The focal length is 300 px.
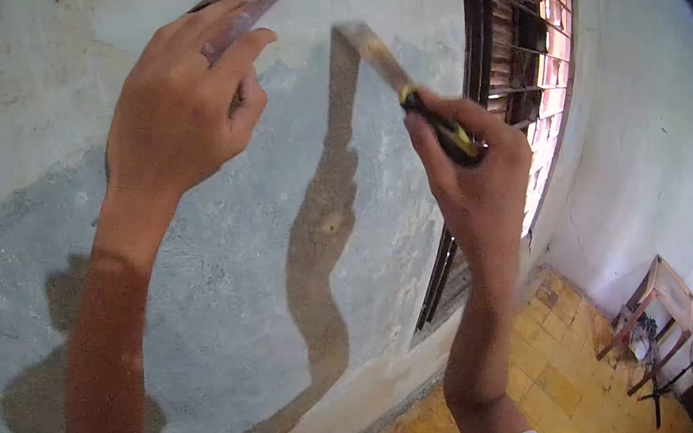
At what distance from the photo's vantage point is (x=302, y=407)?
56.8 centimetres

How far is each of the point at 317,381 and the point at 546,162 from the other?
1065 mm

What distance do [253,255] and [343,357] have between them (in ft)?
1.204

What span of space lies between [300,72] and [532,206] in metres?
1.115

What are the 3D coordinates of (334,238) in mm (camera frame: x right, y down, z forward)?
(-14, 27, 353)

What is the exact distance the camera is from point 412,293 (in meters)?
0.586

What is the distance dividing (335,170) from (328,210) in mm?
48

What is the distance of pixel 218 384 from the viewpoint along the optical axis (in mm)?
347

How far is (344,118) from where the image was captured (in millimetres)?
277

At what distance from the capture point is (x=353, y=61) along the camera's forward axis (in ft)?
0.826

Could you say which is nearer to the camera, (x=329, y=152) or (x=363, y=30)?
(x=363, y=30)

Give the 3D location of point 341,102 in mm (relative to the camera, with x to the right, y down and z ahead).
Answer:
(-2, -108, 265)

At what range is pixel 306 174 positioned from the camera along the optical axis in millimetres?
278

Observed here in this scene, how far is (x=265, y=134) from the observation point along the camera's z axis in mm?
234

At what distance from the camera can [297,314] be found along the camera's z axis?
378mm

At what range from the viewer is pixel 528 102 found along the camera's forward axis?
0.635 metres

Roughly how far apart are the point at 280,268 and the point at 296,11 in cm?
26.0

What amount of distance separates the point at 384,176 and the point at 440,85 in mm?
145

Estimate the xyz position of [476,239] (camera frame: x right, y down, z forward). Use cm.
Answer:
(8.6, 1.3, 18.1)
